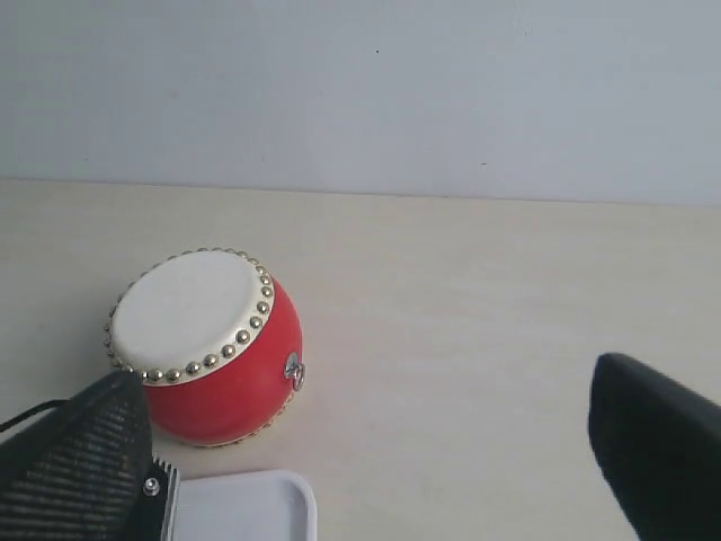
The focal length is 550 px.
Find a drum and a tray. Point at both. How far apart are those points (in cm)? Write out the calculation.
Drum: at (206, 326), depth ~ 38.0 cm
Tray: at (259, 506), depth ~ 39.2 cm
Difference in the image plane ~ 13.2 cm
Depth difference = 39.2 - 38.0 = 1.2 cm
Distance = sqrt(difference in the image plane**2 + depth difference**2) = sqrt(13.2**2 + 1.2**2) = 13.3 cm
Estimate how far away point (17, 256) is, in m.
0.656
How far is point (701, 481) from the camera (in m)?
0.085
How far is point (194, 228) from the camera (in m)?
0.642
